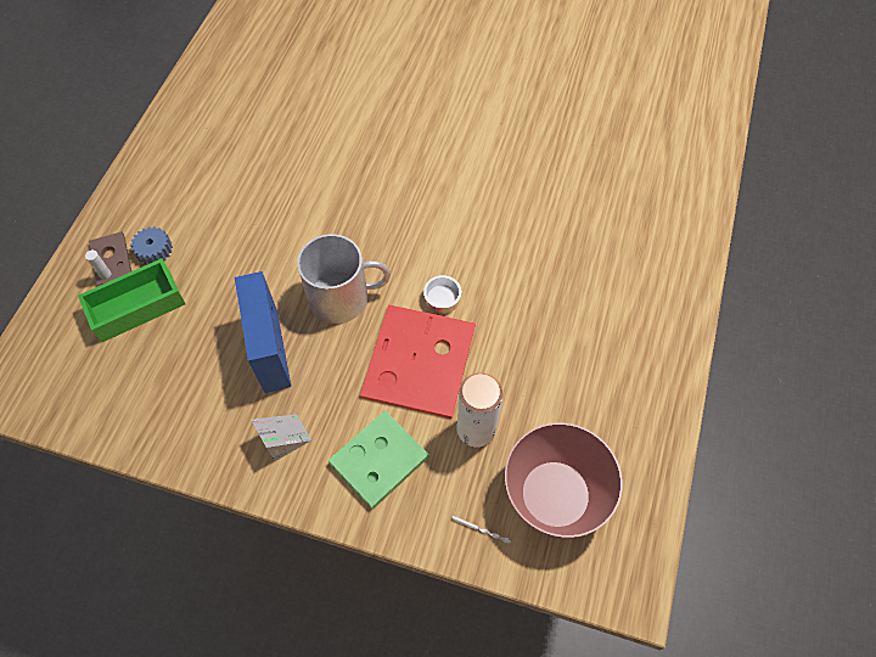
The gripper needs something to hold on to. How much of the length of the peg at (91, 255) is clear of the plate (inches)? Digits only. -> 2
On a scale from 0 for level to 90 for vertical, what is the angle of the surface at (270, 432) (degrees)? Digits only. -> 46
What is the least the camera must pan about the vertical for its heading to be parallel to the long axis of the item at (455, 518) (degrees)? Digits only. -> 67
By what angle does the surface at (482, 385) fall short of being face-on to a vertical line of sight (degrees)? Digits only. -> 0
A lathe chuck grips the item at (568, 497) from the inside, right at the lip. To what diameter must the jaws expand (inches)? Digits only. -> 5
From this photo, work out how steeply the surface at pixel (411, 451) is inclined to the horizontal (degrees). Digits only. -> 0
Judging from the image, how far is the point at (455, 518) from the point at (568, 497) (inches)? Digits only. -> 6
